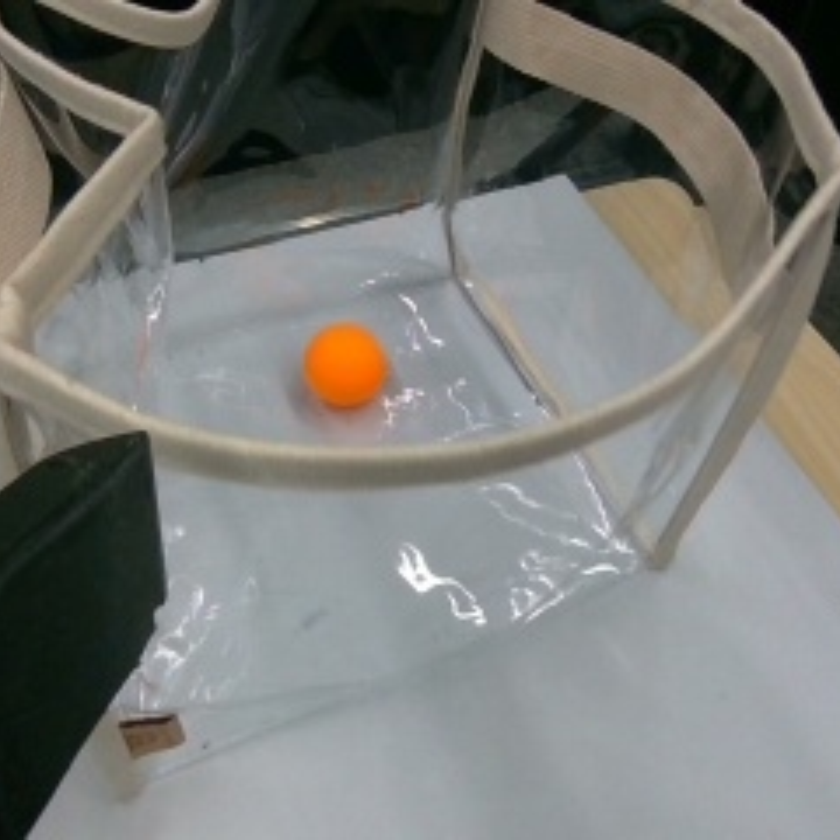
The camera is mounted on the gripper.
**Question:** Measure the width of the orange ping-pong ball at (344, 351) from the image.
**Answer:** 40 millimetres, roughly.

